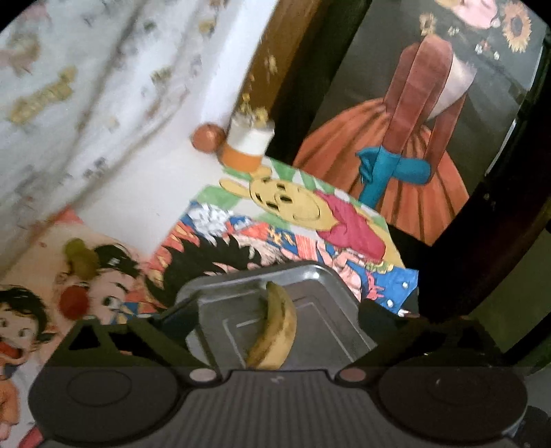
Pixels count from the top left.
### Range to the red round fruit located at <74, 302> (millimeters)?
157

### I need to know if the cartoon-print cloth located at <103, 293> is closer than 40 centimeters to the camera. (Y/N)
Y

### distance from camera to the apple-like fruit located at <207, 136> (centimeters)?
46.4

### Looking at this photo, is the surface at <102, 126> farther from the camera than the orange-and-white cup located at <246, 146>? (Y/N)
N

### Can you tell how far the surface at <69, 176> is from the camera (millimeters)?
191

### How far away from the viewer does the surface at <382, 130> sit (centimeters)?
66.0

